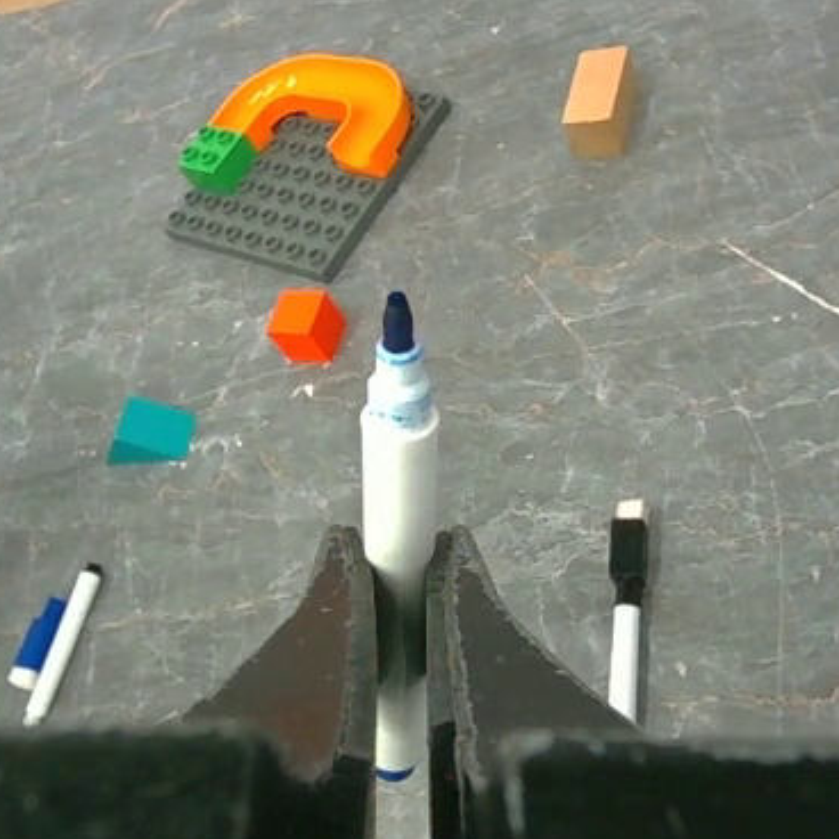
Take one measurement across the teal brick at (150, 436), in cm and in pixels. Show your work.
Physical size ≈ 3.6 cm
Edge pixels: (117, 428), (187, 446)
Apparent size = √((187 - 117)² + (446 - 428)²) = 72 px
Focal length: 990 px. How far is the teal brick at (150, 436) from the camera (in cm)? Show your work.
Distance from the camera = focal length × physical size / apparent size = 990 × 3.6 / 72 = 49.5 cm
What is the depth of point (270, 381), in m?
0.487
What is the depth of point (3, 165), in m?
0.693
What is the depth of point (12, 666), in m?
0.442
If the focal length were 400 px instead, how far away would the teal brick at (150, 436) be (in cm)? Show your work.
Distance from the camera = focal length × physical size / apparent size = 400 × 3.6 / 72 = 20.0 cm
